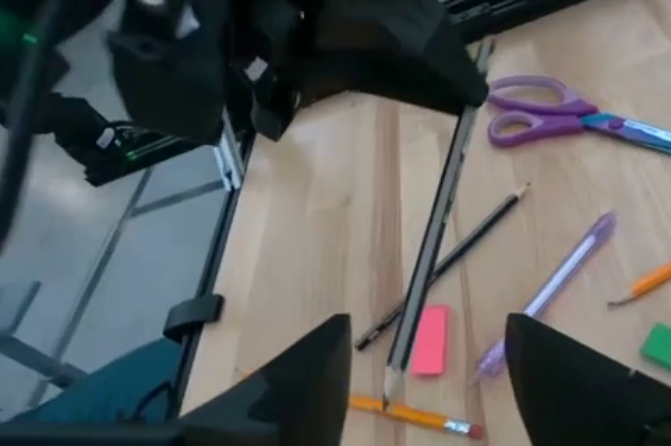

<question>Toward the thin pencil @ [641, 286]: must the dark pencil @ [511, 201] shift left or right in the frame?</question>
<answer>right</answer>
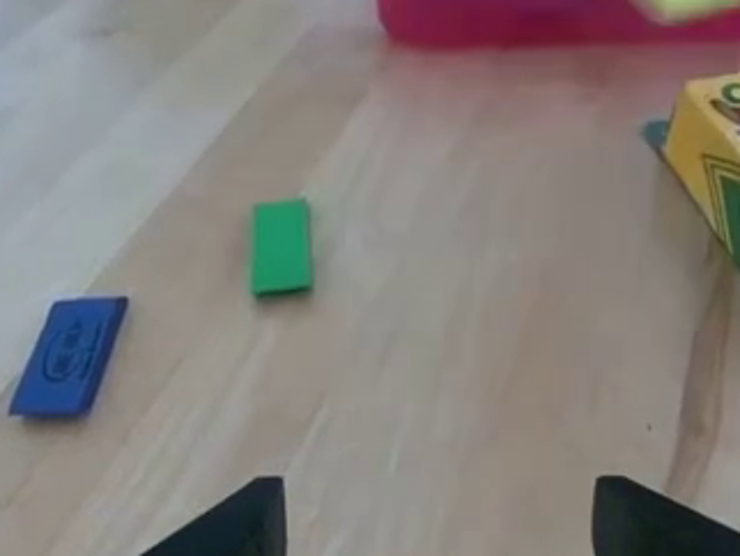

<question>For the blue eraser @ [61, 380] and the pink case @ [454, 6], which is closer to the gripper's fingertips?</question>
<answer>blue eraser</answer>
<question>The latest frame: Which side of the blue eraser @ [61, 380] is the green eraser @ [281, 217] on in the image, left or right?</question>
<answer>right</answer>
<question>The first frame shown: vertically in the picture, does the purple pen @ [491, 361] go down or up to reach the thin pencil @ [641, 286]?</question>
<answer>up</answer>
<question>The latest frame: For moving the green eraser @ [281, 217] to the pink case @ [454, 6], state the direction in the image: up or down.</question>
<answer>up</answer>
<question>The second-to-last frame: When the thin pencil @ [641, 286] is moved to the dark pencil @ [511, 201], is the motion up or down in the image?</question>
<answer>up</answer>
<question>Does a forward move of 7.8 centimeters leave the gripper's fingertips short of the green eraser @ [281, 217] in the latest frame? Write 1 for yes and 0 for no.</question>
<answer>1</answer>
